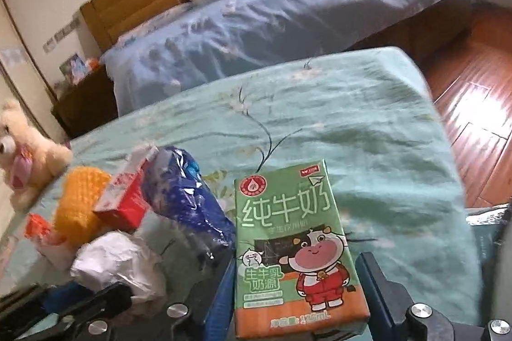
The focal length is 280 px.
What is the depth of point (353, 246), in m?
0.159
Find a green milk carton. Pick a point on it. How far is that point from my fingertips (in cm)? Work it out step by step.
Where the fingertips would meet: at (297, 262), depth ≈ 12.9 cm
Green milk carton: at (290, 227), depth ≈ 11.7 cm
Ahead = object depth - fingertip depth = 11.7 - 12.9 = -1.2 cm
Right of the fingertips ≈ -0.3 cm
Down from the fingertips ≈ -1.9 cm
Distance = sqrt(ahead^2 + right^2 + down^2) = sqrt((-1.2)^2 + (-0.3)^2 + (-1.9)^2) = 2.3 cm
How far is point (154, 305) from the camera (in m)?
0.159
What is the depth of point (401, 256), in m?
0.145
